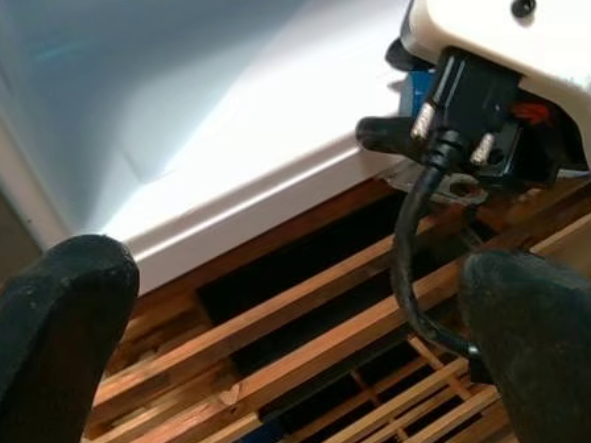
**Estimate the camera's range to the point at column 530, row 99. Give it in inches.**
6.1 inches

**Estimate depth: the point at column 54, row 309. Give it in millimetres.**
68 millimetres

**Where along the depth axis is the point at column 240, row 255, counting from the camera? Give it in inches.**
10.6 inches

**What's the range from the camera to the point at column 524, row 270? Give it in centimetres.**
8.8 centimetres

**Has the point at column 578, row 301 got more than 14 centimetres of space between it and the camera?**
nope

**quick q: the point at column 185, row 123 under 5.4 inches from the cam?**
nope

